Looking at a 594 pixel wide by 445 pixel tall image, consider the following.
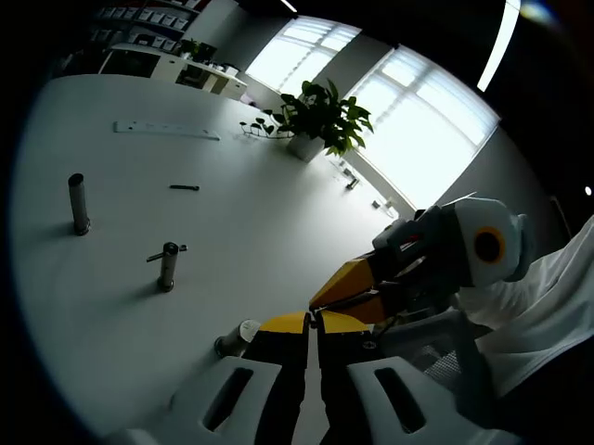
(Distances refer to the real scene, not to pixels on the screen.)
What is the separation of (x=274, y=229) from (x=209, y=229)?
0.12 meters

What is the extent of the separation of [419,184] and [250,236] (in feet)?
7.88

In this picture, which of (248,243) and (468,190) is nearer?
(248,243)

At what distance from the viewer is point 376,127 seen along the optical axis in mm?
2227

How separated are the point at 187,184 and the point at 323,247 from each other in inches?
11.47

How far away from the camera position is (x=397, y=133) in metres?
2.12

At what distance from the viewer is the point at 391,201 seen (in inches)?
62.05

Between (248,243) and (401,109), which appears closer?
(248,243)

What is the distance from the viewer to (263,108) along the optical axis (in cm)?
298.1

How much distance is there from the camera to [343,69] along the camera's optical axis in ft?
7.04

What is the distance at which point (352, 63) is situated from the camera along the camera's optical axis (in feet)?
6.79

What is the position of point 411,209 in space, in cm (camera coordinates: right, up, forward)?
(124.8, 20.2, 217.0)

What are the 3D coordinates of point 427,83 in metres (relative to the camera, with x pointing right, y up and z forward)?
(1.583, 1.916, 1.755)

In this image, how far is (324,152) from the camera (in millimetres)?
1382

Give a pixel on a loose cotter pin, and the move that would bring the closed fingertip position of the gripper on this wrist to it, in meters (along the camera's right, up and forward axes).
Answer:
(183,188), offset (-0.200, 0.118, 0.142)

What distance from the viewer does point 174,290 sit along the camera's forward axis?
15.7 cm

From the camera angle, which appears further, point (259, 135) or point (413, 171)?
point (413, 171)

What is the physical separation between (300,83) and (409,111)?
71.12 inches
